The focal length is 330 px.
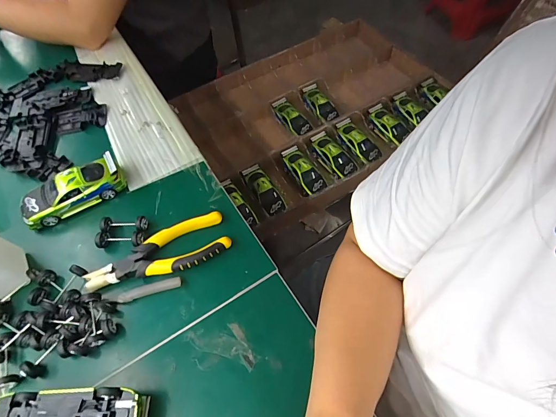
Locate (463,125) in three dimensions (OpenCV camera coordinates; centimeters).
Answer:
(11.7, -5.3, 20.6)

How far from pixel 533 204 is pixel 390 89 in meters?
0.683

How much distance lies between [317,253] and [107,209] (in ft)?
2.250

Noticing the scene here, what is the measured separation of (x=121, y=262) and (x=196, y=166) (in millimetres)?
163

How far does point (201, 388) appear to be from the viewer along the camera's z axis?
12.78 inches

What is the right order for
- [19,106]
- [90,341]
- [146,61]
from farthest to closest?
[146,61] > [19,106] > [90,341]

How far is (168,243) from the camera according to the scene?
1.312ft

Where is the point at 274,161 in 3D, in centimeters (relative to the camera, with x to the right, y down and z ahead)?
(-0.7, -10.2, 72.1)

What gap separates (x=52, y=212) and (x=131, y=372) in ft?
0.735

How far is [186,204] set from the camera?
0.437 metres

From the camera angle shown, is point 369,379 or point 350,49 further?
point 350,49

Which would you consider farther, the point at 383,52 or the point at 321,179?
the point at 383,52

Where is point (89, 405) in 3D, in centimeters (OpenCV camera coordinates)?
(-16.4, 17.2, 28.9)

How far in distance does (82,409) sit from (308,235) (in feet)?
2.568

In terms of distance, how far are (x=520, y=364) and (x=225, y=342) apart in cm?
25.3

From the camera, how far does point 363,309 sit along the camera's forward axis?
1.005 feet

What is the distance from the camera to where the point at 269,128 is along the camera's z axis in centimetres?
80.3

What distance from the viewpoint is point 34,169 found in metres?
0.466

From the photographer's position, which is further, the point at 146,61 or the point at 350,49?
the point at 350,49

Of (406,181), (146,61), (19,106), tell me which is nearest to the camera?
(406,181)

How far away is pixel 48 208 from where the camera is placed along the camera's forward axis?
41.1 centimetres

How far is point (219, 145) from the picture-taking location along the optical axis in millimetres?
788

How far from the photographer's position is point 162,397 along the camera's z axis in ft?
1.066
